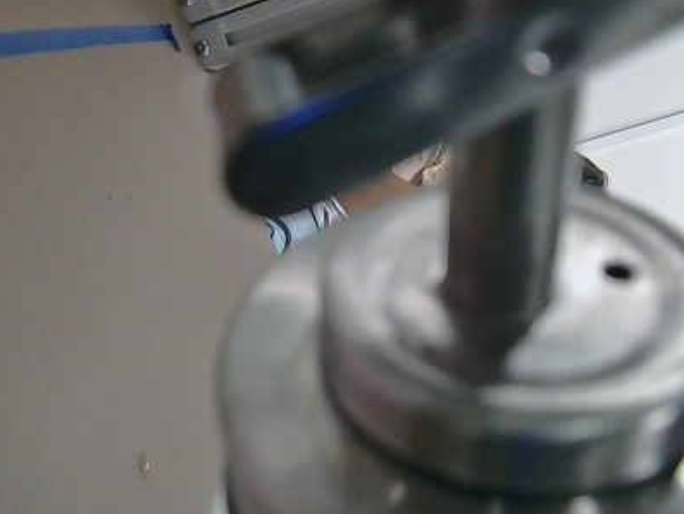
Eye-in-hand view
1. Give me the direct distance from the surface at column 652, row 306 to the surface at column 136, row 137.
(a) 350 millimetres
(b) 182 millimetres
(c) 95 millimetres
(a) 350 millimetres
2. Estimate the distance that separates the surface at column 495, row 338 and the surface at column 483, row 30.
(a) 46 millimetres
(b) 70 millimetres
(a) 46 millimetres
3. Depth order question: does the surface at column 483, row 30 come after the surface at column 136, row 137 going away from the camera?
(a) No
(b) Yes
(a) No
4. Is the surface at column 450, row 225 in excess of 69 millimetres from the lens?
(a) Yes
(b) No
(a) Yes
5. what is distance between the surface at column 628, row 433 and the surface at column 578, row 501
12 millimetres
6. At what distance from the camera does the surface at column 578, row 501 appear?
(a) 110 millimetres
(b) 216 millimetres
(a) 110 millimetres
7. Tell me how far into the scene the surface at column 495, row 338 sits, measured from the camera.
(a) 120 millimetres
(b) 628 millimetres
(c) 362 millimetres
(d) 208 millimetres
(a) 120 millimetres
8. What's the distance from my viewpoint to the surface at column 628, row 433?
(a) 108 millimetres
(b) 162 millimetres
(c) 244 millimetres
(a) 108 millimetres
